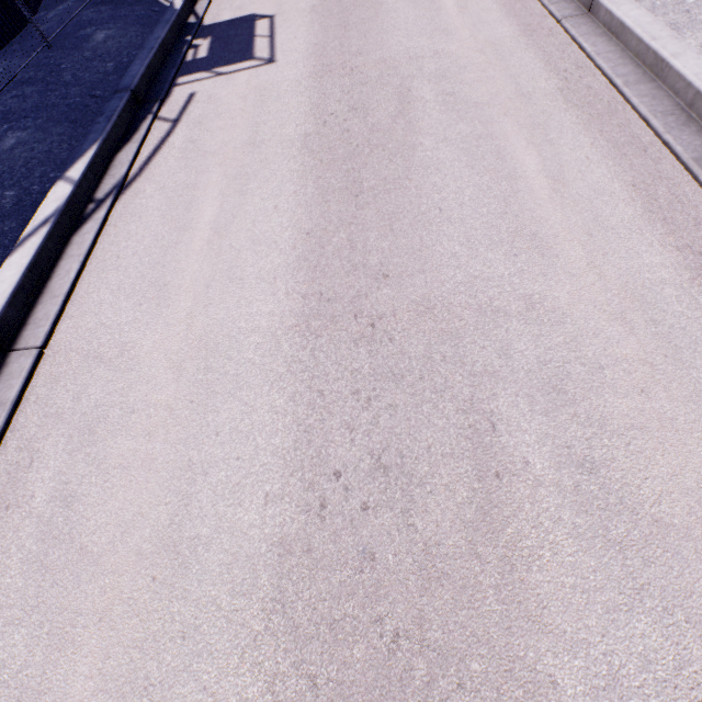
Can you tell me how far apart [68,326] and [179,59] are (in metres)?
6.29

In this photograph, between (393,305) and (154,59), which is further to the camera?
(154,59)

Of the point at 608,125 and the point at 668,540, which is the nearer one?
the point at 668,540

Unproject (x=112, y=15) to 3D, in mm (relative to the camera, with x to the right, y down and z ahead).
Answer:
(-6276, -8816, 9234)

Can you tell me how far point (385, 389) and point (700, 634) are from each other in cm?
216

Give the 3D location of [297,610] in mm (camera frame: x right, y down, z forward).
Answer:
(-324, 1582, 2141)

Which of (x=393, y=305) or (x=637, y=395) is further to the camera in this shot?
(x=393, y=305)

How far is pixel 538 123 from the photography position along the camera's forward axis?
4.22 metres

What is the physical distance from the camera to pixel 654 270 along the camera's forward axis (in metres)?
2.96

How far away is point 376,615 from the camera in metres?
2.07

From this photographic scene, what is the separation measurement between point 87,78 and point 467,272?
9.44 metres

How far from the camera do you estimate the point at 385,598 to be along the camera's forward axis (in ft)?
6.91

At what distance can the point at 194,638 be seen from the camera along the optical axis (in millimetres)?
2146

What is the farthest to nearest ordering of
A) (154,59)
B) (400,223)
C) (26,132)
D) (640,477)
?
(154,59)
(26,132)
(400,223)
(640,477)

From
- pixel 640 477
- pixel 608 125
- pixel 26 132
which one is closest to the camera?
pixel 640 477

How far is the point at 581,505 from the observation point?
7.20 feet

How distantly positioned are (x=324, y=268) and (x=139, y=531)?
2.68m

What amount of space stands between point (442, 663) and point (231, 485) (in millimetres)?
1689

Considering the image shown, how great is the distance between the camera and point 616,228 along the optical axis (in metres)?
3.24

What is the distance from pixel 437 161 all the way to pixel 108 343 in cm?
410

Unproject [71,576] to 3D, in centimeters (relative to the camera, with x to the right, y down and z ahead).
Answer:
(-194, 156, 244)

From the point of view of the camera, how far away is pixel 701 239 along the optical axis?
3.04 meters

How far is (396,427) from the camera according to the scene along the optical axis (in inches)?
103
